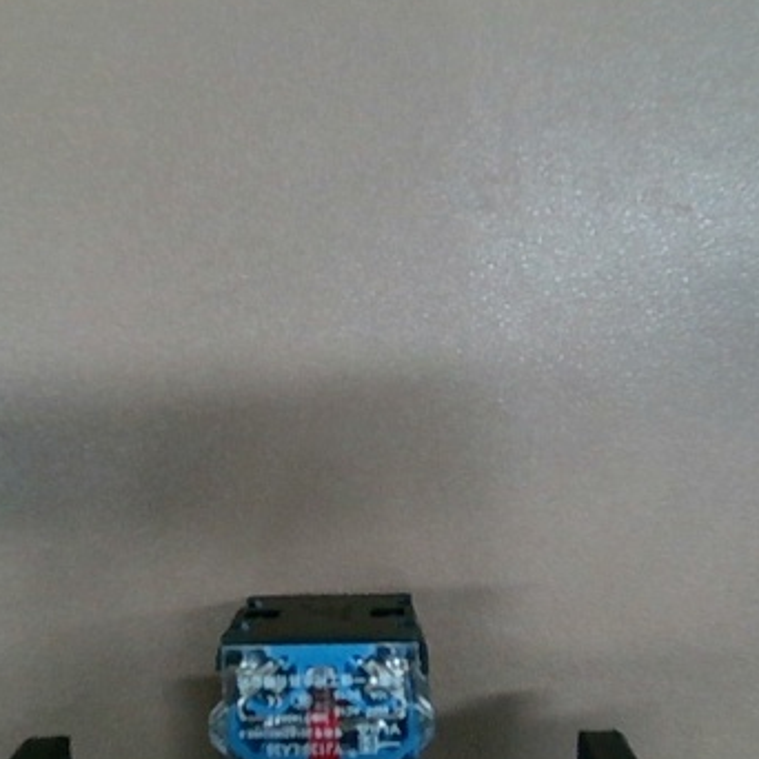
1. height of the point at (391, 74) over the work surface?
~0.000 m
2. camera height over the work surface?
~0.161 m
